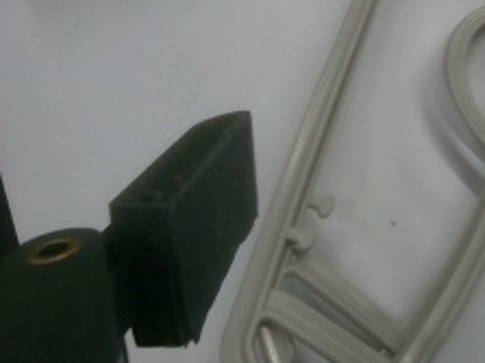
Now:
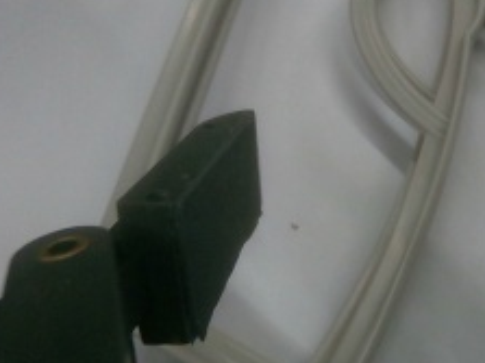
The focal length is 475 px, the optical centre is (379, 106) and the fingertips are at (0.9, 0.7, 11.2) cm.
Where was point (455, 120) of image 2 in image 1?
out of view
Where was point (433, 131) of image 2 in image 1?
out of view
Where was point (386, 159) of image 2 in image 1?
[464, 185]
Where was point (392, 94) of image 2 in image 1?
[475, 131]
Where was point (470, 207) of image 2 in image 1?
out of view
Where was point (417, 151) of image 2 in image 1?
out of view
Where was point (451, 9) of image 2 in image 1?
out of view
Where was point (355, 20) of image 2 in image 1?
[450, 74]
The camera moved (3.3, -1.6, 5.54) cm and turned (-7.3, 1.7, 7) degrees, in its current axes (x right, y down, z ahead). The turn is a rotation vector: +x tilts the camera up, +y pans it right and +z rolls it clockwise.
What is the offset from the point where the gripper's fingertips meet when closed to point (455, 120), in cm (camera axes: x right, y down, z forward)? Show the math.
Same point in image 1: out of view, so can't triangulate
Estimated depth ~ 16.4 cm
Right of the camera = (x - centre x) * depth / focal length = (455 - 379) * 16.4 / 475 = 2.6 cm
Down from the camera = (y - centre y) * depth / focal length = (120 - 106) * 16.4 / 475 = 0.5 cm
From the fingertips = (right, down, depth) - fingertips = (2.6, 0.5, 16.4) - (0.9, 0.7, 11.2) = (1.7, -0.2, 5.2) cm
If I closed now, would that point be between the fingertips? no
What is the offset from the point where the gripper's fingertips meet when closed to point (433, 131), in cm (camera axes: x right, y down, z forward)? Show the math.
Same point in image 1: out of view, so can't triangulate
Estimated depth ~ 16.3 cm
Right of the camera = (x - centre x) * depth / focal length = (433 - 379) * 16.3 / 475 = 1.9 cm
Down from the camera = (y - centre y) * depth / focal length = (131 - 106) * 16.3 / 475 = 0.9 cm
From the fingertips = (right, down, depth) - fingertips = (1.9, 0.9, 16.3) - (0.9, 0.7, 11.2) = (1.0, 0.2, 5.1) cm
If I closed now, would that point be between the fingertips? no
